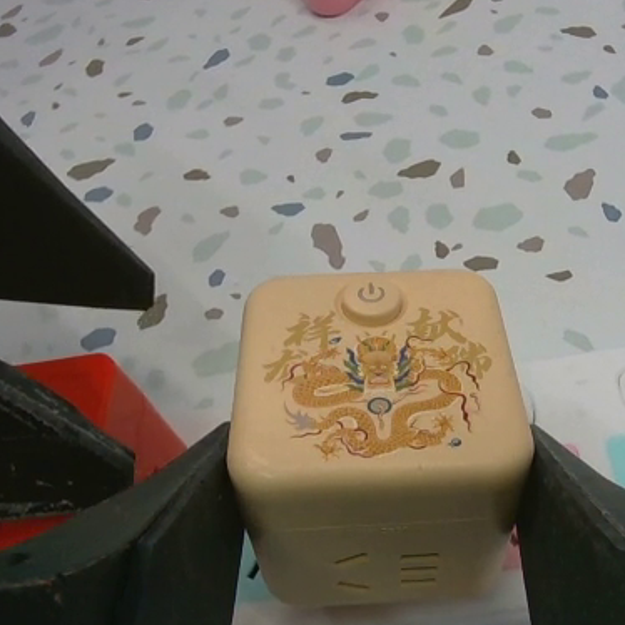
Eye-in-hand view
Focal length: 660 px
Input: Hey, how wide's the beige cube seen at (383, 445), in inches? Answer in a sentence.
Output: The beige cube seen at (383, 445) has a width of 2.1in.
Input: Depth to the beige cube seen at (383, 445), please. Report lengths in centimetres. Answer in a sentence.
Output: From the lens, the beige cube seen at (383, 445) is about 11.6cm away.
